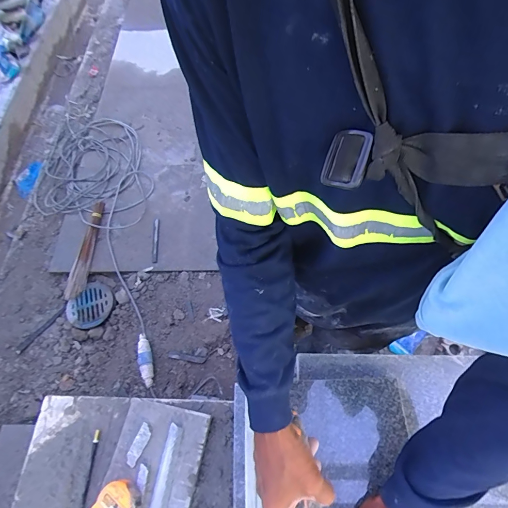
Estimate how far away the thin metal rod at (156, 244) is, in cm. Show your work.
Endpoints: (157, 218), (154, 263)
Actual span ≈ 20.7 cm
Span in the image = √((157 − 154)² + (263 − 218)²) = 45 px
Focal length ≈ 340 px
Distance from the camera = focal length × actual span ÷ span in the image = 340 × 20.7 ÷ 45 = 156.4 cm
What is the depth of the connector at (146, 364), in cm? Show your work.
Endpoints: (141, 333), (148, 388)
Actual span ≈ 21.2 cm
Span in the image = √((148 − 141)² + (388 − 333)²) = 55 px
Distance from the camera = focal length × actual span ÷ span in the image = 340 × 21.2 ÷ 55 = 131.1 cm
